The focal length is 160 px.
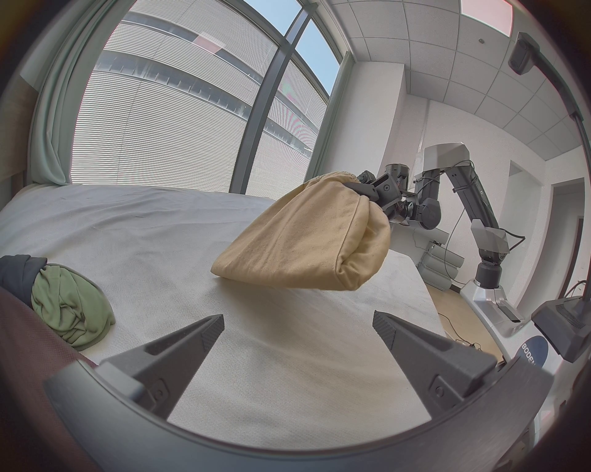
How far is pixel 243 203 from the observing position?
3.198 ft

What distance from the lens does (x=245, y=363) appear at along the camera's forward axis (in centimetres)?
14.9

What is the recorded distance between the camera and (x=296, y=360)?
0.561 ft

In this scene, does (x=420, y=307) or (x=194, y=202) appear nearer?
(x=420, y=307)

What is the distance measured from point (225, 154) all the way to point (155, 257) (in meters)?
1.294

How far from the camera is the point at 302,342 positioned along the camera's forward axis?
0.202m

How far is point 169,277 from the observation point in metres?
0.219

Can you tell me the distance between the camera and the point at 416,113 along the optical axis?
6.130ft

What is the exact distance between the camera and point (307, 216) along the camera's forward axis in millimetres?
179

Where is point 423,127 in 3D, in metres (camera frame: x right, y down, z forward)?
(2.136, -1.818, 1.860)

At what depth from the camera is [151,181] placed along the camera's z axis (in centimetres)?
81.4

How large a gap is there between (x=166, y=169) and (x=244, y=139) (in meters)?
0.732

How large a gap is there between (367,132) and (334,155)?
1.810 feet

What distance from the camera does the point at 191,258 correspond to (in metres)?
0.292

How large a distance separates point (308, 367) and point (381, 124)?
96.34 inches

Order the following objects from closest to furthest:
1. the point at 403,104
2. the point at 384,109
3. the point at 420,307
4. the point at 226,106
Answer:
the point at 420,307, the point at 226,106, the point at 384,109, the point at 403,104

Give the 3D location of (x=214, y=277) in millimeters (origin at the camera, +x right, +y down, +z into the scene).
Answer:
(-147, 75, 266)

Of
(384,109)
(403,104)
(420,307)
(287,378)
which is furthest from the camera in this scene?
(403,104)

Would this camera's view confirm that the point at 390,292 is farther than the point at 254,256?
Yes

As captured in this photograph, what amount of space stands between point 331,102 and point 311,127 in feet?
1.652

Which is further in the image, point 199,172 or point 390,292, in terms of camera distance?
point 199,172

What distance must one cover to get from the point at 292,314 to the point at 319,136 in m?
2.176

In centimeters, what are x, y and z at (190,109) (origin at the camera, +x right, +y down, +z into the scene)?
(-73.7, -89.0, 80.4)
